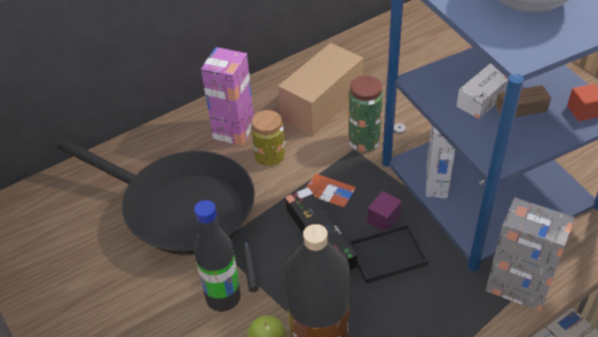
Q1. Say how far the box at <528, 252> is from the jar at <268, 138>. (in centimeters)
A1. Around 53 cm.

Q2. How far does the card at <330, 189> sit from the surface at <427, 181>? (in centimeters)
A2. Approximately 19 cm.

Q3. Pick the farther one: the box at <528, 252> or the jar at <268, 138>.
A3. The jar.

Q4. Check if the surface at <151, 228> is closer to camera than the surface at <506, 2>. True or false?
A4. False

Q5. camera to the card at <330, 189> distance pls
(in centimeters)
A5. 142 cm from the camera.

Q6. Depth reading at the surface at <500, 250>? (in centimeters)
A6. 116 cm from the camera.

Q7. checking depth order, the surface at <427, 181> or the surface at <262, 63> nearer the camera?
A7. That would be the surface at <427, 181>.

